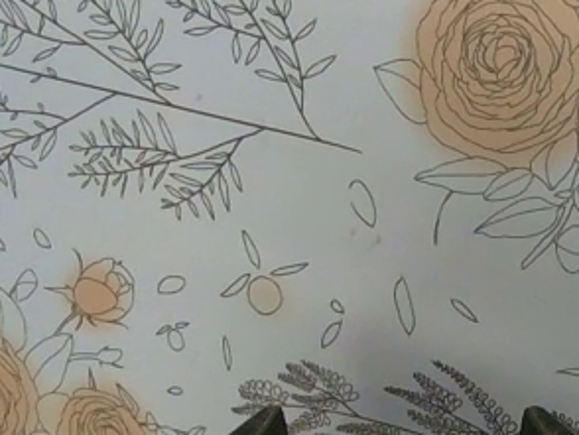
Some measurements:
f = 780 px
Which sits in front relative to the camera, the point at <546, 10> or the point at <10, 237>?
a. the point at <546, 10>
b. the point at <10, 237>
=> a
Report the depth value at the point at <148, 89>.
a. 11.2 cm
b. 19.5 cm
=> b
Work out how far the point at <321, 205> is from the camera's viewpoint.
a. 11.8 cm
b. 17.8 cm
=> b
Along the optical axis, what's the offset from the point at <455, 189> to the point at <83, 229>?
a. 3.0 cm
b. 4.3 cm
c. 6.1 cm
d. 8.7 cm
=> b
Tell me how far into the scene the point at <369, 154> sits, measured from the camera.
a. 10.6 cm
b. 17.2 cm
=> b
Using depth, how far is the point at <10, 237> from the point at <321, 205>?
a. 8.9 cm
b. 18.5 cm
c. 79.5 cm
d. 38.4 cm
=> a
